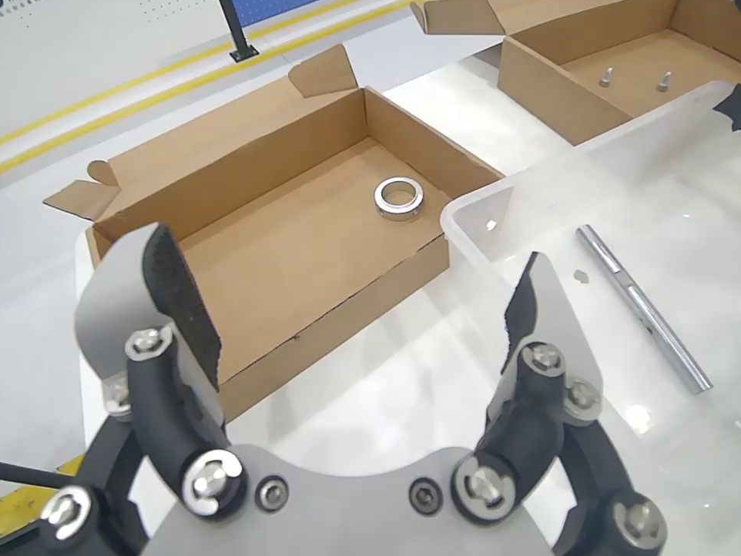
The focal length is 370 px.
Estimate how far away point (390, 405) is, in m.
0.275
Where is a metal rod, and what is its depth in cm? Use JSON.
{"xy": [641, 308], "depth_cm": 27.5}
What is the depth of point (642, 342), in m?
0.266
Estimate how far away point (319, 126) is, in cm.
41.6
